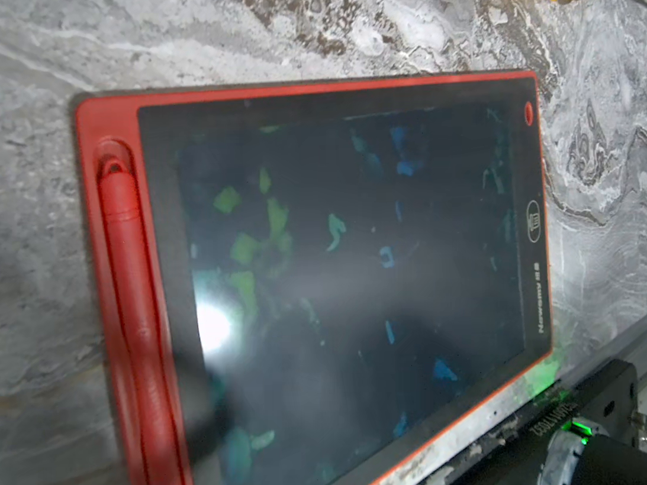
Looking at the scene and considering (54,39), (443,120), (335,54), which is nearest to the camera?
(54,39)

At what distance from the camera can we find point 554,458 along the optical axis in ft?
0.822

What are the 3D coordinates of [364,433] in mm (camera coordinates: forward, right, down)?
(173, 14, 70)

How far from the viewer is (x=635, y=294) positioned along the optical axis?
0.383 metres

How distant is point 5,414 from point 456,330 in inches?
7.13

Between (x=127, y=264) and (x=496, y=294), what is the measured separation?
189mm

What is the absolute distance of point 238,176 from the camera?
11.9cm

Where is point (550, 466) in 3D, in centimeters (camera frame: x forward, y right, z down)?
(24.9, 11.6, 11.0)

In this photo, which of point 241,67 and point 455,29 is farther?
point 455,29

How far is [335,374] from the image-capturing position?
15.6 centimetres

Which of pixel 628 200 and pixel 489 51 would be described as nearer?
pixel 489 51

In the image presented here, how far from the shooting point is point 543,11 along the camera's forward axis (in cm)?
24.9

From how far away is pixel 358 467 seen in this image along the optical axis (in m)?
0.173

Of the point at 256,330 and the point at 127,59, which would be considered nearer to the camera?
the point at 127,59

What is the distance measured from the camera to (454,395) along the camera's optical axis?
0.214 meters

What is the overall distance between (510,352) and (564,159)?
0.121 m

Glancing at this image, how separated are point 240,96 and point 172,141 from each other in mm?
26

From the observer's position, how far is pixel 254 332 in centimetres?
12.9

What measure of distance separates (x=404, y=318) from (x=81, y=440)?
12.5 cm

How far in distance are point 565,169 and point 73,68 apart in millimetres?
287

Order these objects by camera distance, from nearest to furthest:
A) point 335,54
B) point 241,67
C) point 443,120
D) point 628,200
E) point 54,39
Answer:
point 54,39 < point 241,67 < point 335,54 < point 443,120 < point 628,200

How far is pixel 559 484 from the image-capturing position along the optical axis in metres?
0.242

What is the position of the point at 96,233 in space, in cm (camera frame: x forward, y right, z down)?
(9.5, -6.0, -0.2)
